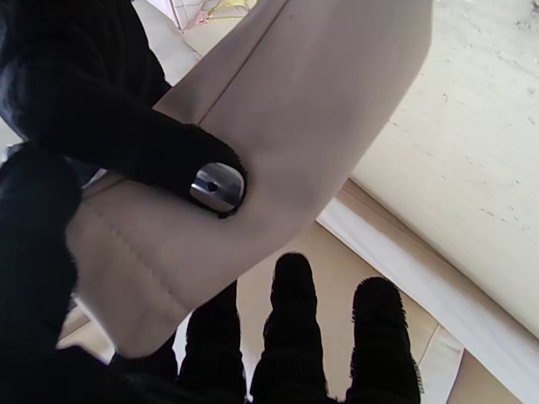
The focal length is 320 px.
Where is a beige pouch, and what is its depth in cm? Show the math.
Location: (293, 91)
Edges: (184, 77), (322, 208)
Size in the image = √((322 - 184)² + (208 - 77)²) = 190 px
True size ≈ 7.1 cm
Distance = focal length · true size / size in the image = 320 · 7.1 / 190 = 12.0 cm
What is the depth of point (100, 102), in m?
0.091
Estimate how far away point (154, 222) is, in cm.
10.9
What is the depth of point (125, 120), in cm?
9.4
